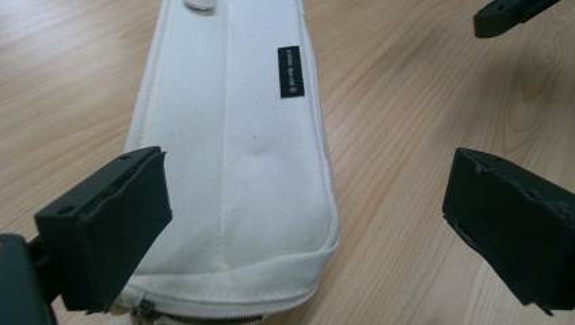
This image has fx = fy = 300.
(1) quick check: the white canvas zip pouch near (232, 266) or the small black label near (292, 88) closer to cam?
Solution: Pretty sure it's the white canvas zip pouch.
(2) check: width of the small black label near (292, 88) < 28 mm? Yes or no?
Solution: Yes.
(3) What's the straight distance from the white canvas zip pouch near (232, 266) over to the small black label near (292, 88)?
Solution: Close to 92 mm.
